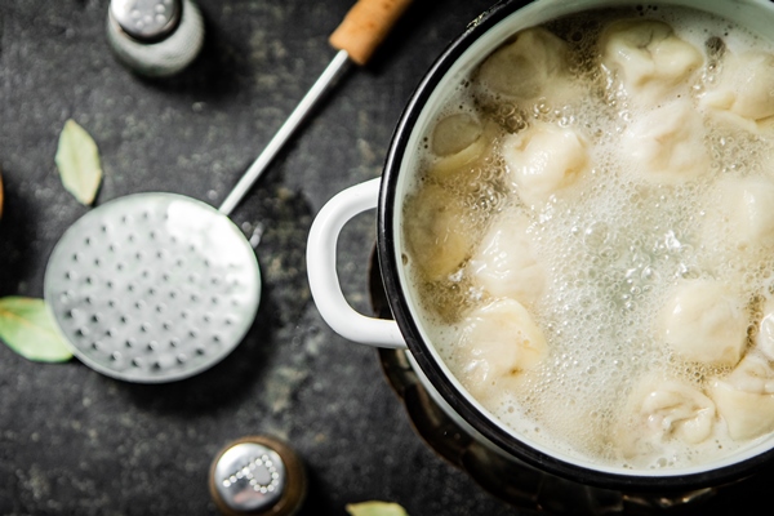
Am I right that the dried bay leaf @ (79, 163) is closer to the camera than point (583, 192), or not? Reply YES or NO.
NO
Would you say the white pot handle @ (329, 274) is behind the long metal spoon handle @ (287, 130), depth-wise, from the camera's view? Reply YES or NO.
NO
Check whether the dumpling @ (648, 59) lies at a greater depth than the perforated spoon head. Reply YES or NO.
NO
Depth to point (47, 262), please.
approx. 737 mm
